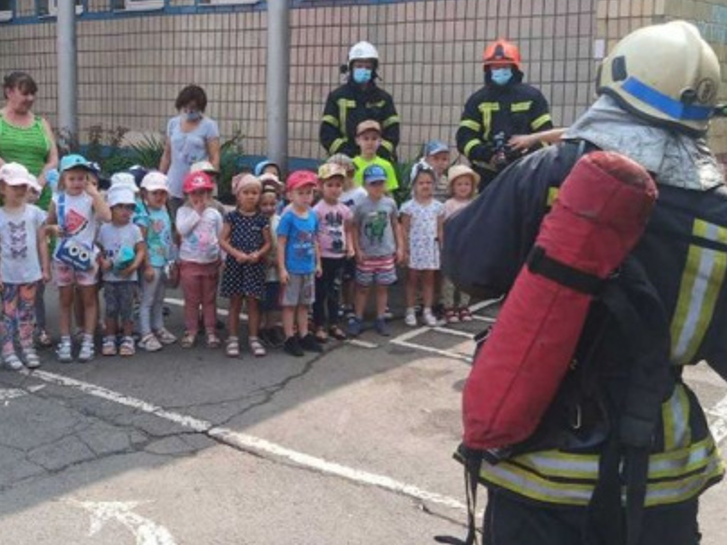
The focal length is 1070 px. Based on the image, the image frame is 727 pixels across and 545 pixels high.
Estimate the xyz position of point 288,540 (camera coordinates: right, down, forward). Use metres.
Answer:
(-0.30, 1.09, 4.33)

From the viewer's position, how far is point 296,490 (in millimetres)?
4859

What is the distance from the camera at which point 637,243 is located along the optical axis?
244cm

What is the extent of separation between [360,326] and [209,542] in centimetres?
360

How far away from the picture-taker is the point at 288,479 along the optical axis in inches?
196

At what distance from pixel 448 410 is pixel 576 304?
12.8 ft

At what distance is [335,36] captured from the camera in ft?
37.7

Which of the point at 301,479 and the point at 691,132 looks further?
the point at 301,479

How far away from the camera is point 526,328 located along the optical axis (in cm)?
229

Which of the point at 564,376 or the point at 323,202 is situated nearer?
the point at 564,376

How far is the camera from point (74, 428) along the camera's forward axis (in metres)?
5.53

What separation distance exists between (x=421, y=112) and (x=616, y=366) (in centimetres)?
872

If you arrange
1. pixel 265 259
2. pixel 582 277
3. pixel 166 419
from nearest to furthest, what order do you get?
pixel 582 277 < pixel 166 419 < pixel 265 259

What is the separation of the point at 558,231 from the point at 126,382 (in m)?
4.63

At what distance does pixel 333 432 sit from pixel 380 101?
3488 mm

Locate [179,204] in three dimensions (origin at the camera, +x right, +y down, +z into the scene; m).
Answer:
(-1.51, -0.56, 8.68)

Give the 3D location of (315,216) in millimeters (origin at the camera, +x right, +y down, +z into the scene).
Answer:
(-326, -380, 7277)

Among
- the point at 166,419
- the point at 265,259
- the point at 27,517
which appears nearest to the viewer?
the point at 27,517

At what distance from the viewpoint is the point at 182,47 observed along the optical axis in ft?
41.6

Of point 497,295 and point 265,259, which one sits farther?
point 265,259

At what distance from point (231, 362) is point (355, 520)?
2564 millimetres

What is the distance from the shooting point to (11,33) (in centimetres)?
1479

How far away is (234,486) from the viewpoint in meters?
4.86
